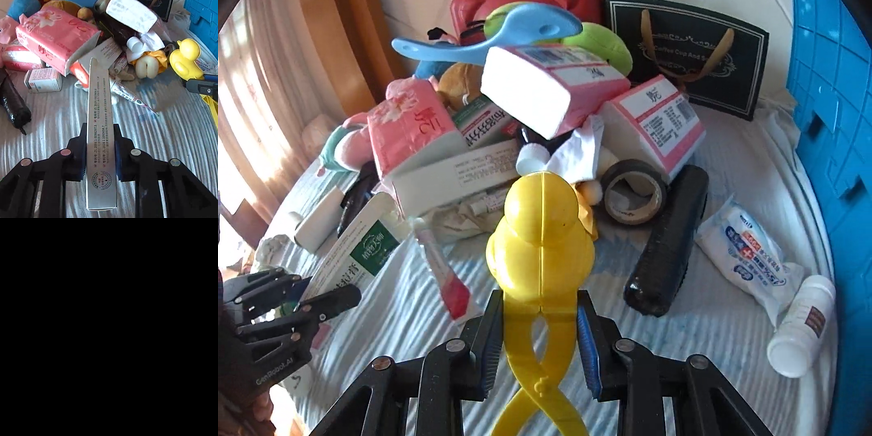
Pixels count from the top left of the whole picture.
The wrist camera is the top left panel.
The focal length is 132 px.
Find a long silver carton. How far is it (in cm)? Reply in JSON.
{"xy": [101, 120], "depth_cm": 9.9}
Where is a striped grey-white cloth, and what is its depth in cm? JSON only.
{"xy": [61, 120], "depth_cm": 18.4}
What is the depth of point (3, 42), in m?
0.294
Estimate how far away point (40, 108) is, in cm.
19.4
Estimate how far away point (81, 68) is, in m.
0.171
